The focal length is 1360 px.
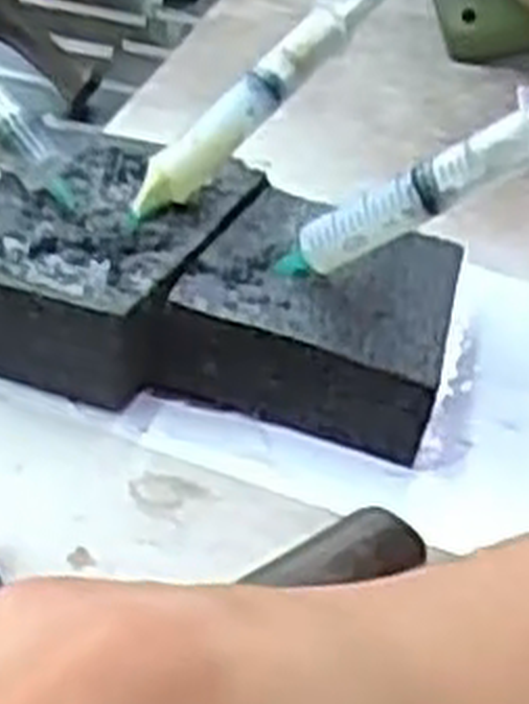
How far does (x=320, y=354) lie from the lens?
0.420 meters

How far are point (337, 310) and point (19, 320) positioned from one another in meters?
0.099

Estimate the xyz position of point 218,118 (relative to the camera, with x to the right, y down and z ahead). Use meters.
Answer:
(-0.016, -0.078, 0.478)

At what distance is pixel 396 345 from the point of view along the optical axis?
1.393 feet

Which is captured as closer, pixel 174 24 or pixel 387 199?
pixel 387 199

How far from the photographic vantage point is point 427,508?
0.424 metres

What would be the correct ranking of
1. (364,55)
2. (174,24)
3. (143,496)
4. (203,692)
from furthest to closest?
(174,24), (364,55), (143,496), (203,692)

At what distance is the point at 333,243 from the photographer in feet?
1.448

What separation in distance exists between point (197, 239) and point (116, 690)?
31.8cm

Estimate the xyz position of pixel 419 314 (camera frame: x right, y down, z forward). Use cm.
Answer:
(4.9, -1.1, 44.6)

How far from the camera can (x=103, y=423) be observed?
0.420 meters

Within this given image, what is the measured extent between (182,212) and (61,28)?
42.7 cm

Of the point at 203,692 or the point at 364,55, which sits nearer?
the point at 203,692

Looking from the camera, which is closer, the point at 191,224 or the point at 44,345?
the point at 44,345

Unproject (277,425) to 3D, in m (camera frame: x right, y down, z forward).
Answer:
(0.004, 0.023, 0.431)

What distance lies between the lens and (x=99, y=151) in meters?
0.514

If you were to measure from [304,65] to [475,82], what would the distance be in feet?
0.834

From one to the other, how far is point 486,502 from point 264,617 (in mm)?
268

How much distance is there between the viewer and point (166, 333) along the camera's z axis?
1.395 ft

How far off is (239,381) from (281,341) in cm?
2.0

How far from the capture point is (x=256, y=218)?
0.482 metres

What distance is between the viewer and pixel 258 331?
0.422 meters

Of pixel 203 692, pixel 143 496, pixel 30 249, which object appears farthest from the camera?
pixel 30 249
